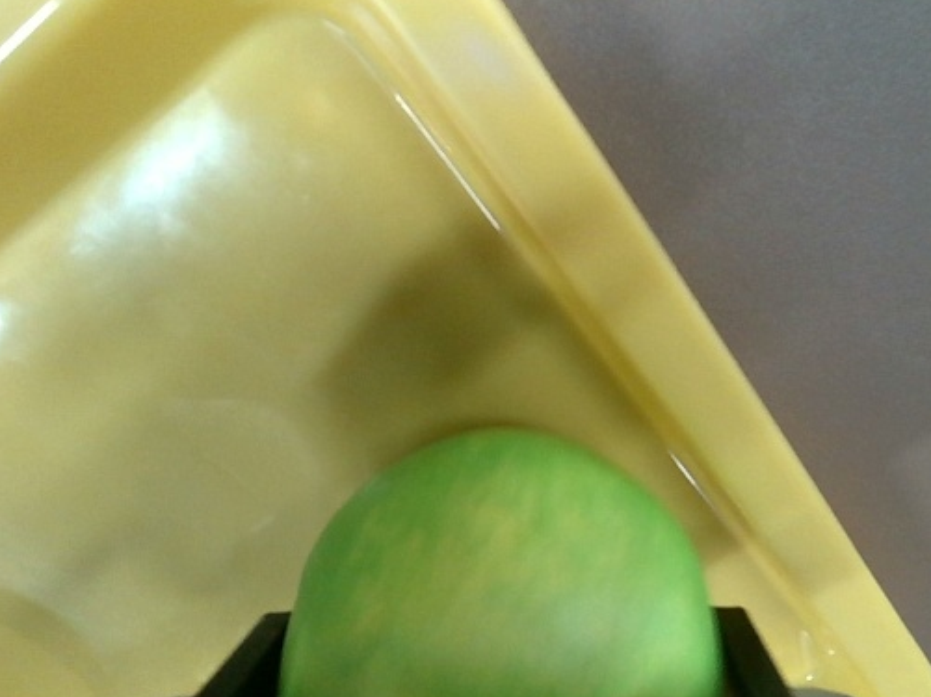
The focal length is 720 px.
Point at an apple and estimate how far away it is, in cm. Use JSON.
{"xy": [498, 619], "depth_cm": 10.7}
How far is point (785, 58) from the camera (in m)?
0.13
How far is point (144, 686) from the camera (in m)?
0.20
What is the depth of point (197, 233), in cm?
13.2
